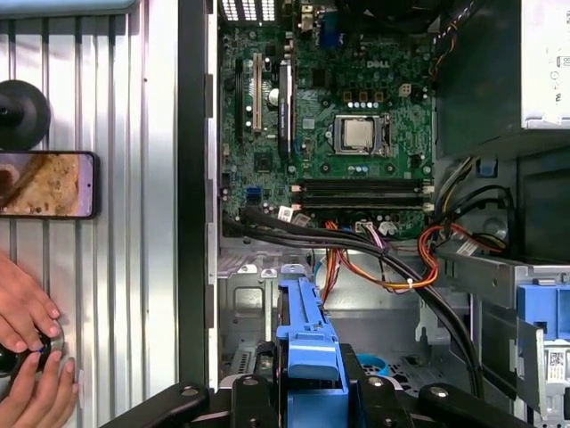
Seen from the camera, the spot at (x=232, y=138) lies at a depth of 40.1 centimeters.
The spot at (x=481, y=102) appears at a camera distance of 32.1 centimeters.
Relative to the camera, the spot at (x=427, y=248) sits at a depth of 38.6 centimeters.
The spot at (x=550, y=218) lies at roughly 36.5 centimeters from the camera.
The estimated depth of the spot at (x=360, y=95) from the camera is 39.8 centimeters.
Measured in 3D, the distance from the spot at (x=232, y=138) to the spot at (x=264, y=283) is 17.3 centimeters.
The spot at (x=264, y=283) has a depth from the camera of 41.7 centimeters.
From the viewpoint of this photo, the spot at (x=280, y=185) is 40.2 centimeters away.
